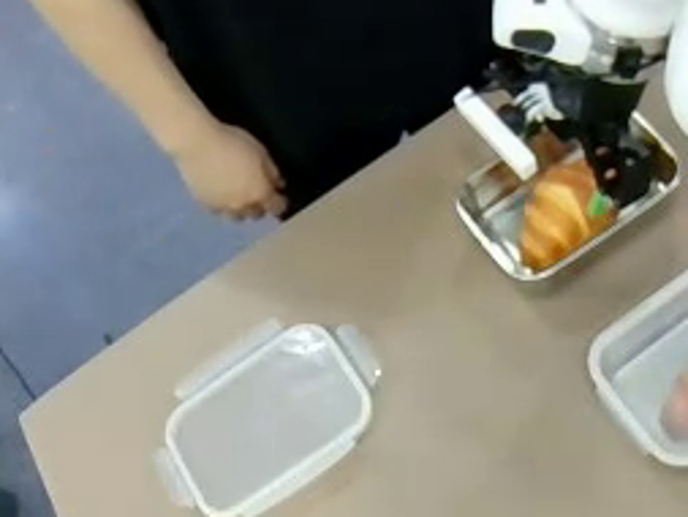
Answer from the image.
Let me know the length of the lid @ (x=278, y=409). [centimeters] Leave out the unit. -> 22.6
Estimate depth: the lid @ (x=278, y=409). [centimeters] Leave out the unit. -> 91.1
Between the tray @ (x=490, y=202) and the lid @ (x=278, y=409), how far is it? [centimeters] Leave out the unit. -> 27.5
